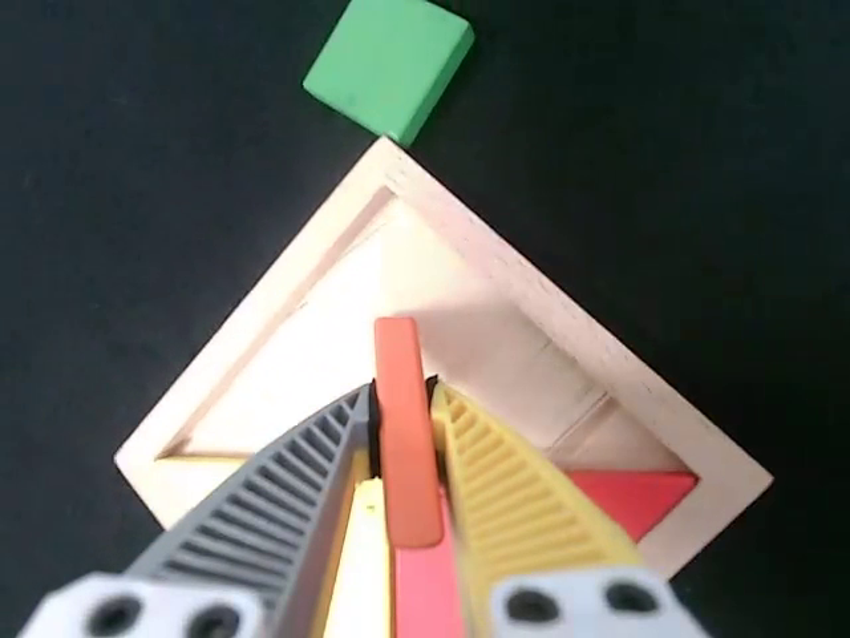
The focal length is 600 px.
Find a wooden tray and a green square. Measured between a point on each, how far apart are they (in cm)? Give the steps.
Wooden tray: at (391, 246), depth ≈ 15.8 cm
Green square: at (391, 56), depth ≈ 15.6 cm
Gap in the image plane ≈ 4.9 cm
Depth gap = 15.8 - 15.6 = 0.2 cm
Total distance = √(gap in the image plane² + depth gap²) = √(4.9² + 0.2²) = 4.9 cm
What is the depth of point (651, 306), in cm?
14.1
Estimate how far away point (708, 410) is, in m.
0.137
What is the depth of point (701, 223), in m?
0.139
